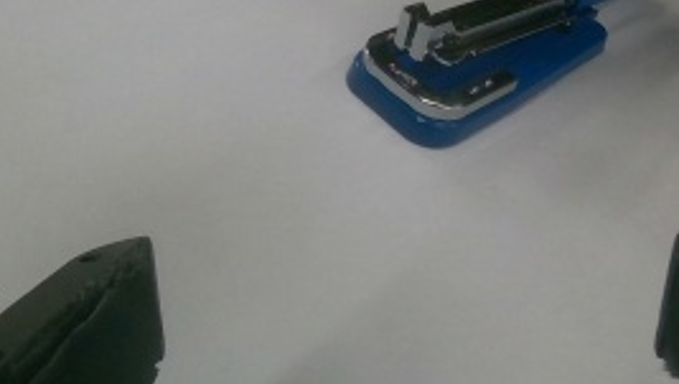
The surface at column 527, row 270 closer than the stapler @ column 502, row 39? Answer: yes
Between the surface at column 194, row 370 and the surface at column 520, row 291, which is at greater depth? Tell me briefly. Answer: The surface at column 520, row 291 sits farther back.
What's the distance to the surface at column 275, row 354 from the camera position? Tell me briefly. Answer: 0.148 meters.
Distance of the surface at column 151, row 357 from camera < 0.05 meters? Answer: no
